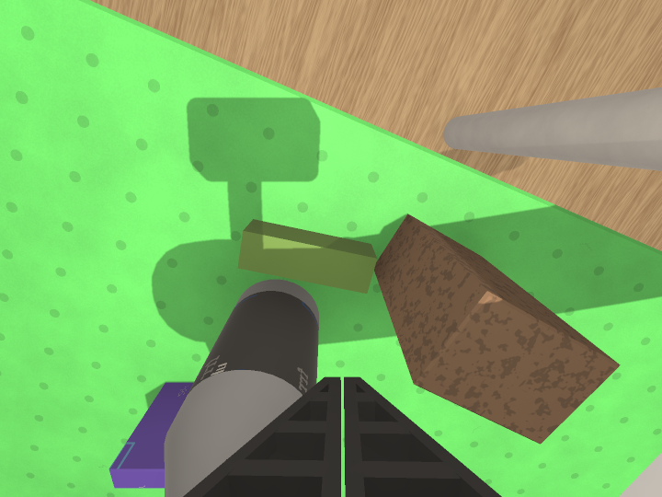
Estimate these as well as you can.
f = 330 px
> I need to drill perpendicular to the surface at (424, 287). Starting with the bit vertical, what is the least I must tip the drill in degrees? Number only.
90
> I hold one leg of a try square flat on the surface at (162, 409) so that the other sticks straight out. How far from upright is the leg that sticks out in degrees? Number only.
90
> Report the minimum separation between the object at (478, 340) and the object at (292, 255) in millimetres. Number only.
4
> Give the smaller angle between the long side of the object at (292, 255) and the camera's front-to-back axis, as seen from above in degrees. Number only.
76
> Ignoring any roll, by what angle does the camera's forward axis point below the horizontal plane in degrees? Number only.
71
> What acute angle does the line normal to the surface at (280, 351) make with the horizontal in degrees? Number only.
0
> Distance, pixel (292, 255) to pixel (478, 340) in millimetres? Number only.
92
